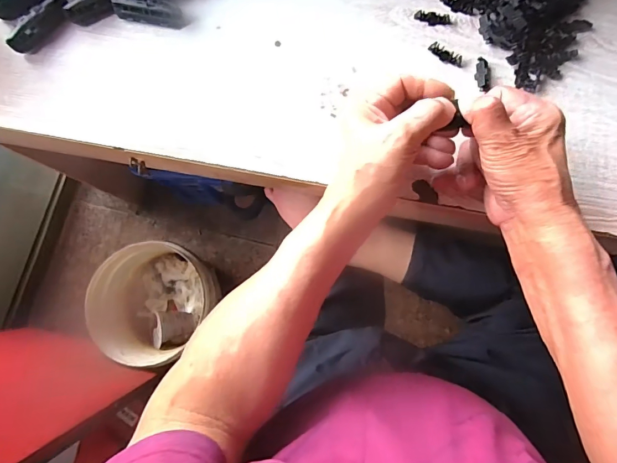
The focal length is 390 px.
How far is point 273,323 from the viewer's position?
0.312 m

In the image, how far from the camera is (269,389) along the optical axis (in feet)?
1.098

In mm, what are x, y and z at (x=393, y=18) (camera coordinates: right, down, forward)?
(88, -222, 388)

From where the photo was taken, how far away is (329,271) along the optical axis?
0.320m

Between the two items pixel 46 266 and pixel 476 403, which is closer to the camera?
pixel 476 403

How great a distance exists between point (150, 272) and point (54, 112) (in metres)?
0.703

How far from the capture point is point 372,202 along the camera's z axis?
0.290 metres

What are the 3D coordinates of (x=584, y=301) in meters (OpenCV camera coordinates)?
(0.188, 0.047, 0.275)

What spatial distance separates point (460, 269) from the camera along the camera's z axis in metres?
0.546

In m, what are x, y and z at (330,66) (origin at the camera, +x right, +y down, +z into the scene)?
(0.022, -0.168, 0.379)

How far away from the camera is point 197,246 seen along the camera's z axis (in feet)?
3.746

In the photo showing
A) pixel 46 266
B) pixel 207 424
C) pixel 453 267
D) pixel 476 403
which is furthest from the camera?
pixel 46 266

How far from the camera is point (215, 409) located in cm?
31.8

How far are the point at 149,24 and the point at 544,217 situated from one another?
0.404 metres

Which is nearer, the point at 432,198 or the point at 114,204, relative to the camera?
the point at 432,198

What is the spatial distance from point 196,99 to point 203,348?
9.41 inches

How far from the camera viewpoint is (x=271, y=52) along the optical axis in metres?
0.385

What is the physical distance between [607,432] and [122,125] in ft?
1.497

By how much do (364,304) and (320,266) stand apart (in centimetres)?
31.1

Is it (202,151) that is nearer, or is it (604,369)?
(604,369)

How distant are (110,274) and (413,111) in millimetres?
879

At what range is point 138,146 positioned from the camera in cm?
36.5

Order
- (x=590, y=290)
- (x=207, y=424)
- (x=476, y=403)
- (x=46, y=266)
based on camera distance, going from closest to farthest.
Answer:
1. (x=590, y=290)
2. (x=207, y=424)
3. (x=476, y=403)
4. (x=46, y=266)
